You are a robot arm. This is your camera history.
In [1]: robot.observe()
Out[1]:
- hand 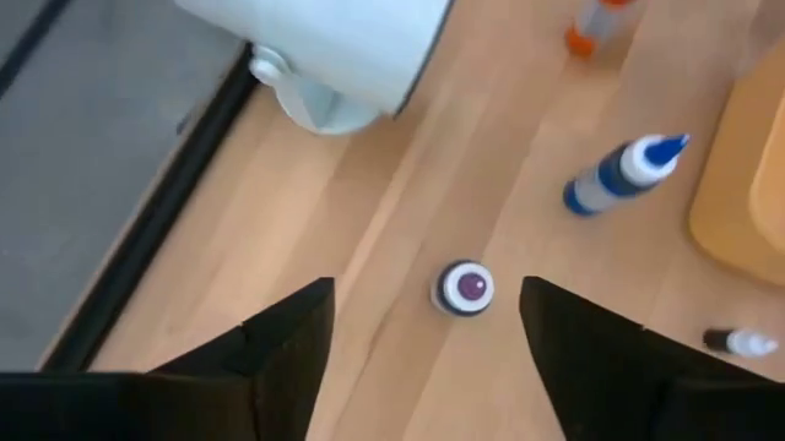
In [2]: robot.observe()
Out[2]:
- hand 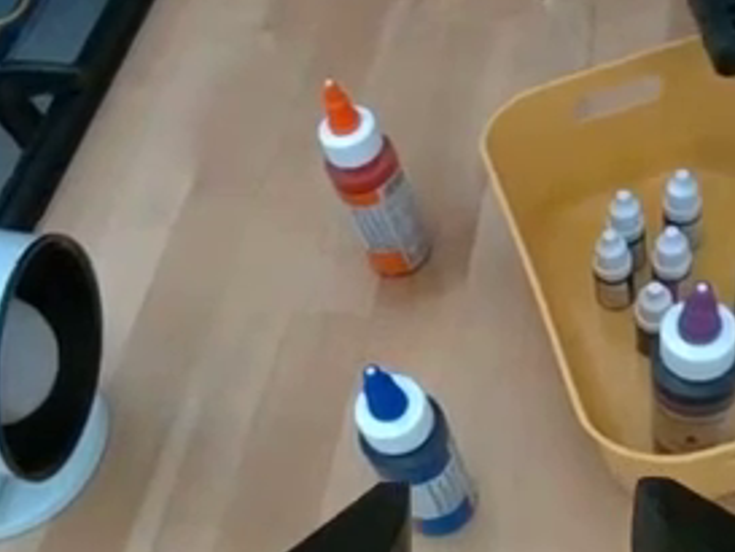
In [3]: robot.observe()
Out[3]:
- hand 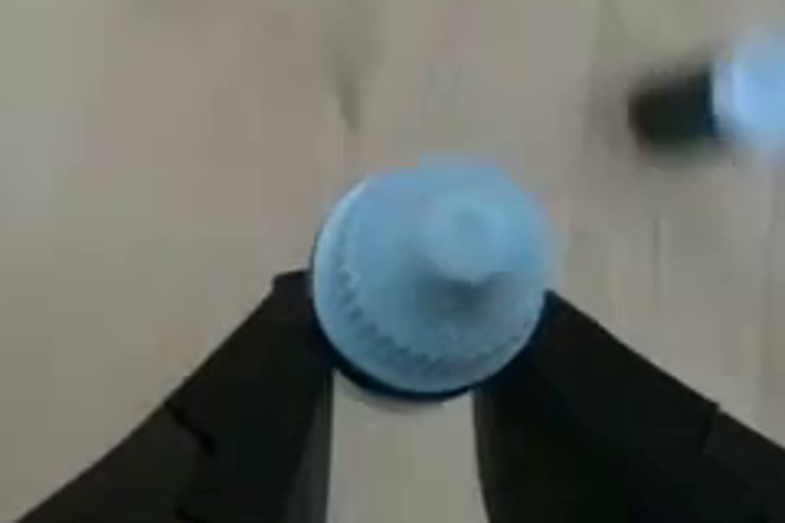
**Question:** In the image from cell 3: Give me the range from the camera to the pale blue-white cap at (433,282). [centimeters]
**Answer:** About 7.7cm.

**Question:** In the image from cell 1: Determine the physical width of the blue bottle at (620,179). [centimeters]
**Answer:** Close to 3.2cm.

